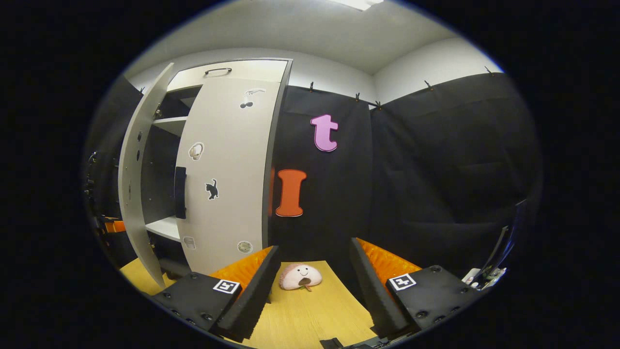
1. distance from camera to the cabinet at [227, 73]? (in millimetres)
389
2. distance from camera to the point at [283, 129]? (in millimetres)
997
3. distance from camera to the point at [345, 155]? (in millimetres)
1118
4. distance from camera to the point at [332, 80]? (in millimetres)
1555
